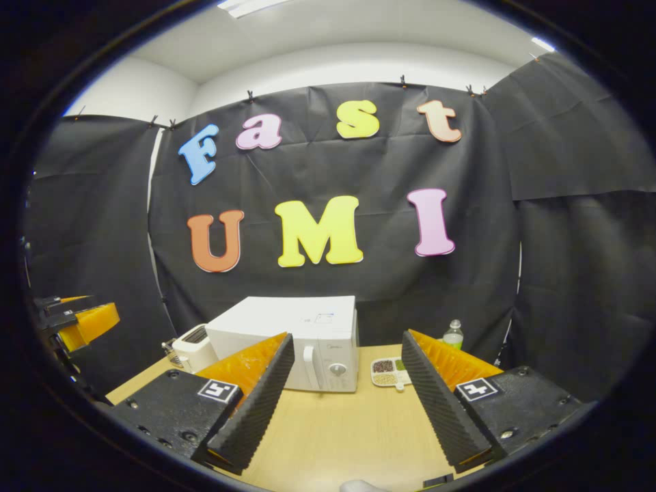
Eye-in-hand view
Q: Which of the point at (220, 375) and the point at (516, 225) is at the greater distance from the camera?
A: point at (516, 225)
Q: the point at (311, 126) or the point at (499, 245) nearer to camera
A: point at (499, 245)
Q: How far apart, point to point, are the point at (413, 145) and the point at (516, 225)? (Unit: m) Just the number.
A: 0.629
